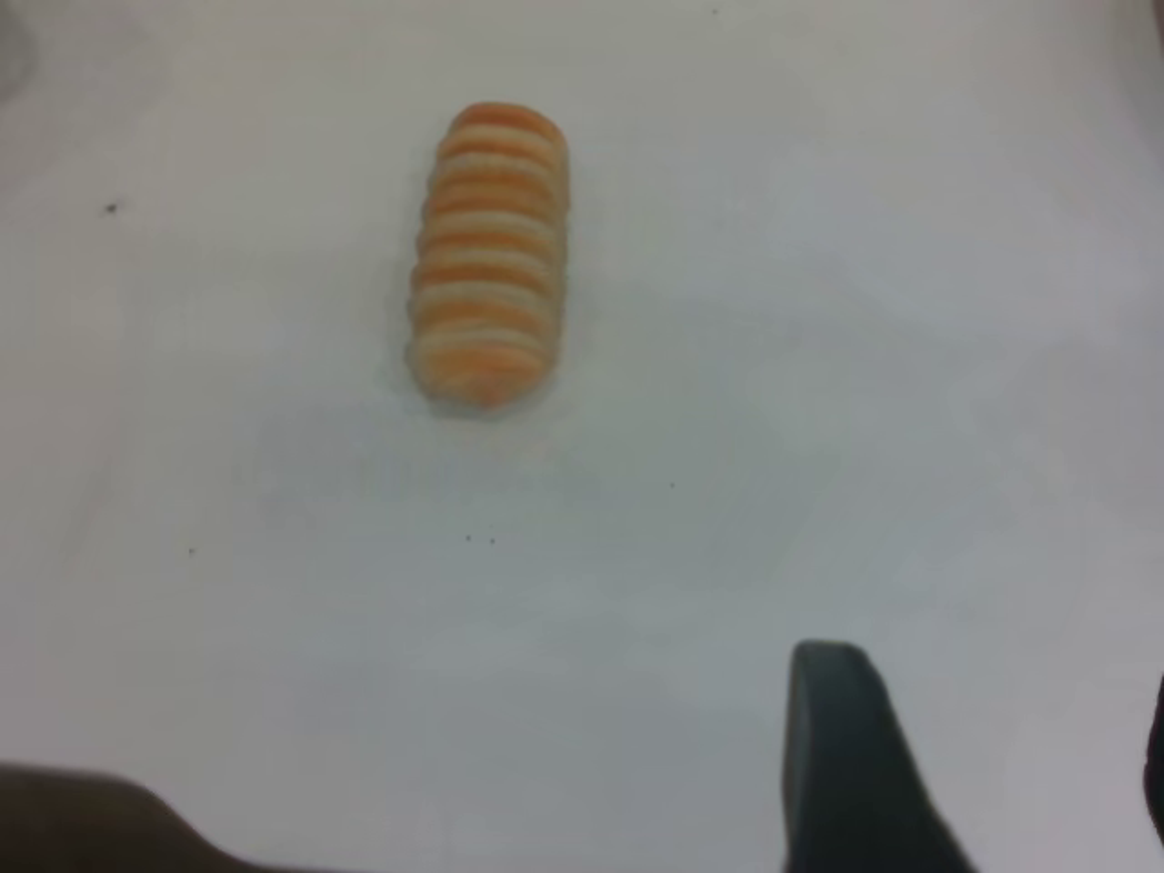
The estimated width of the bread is 2.5 in.
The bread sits 18.3 in from the camera.
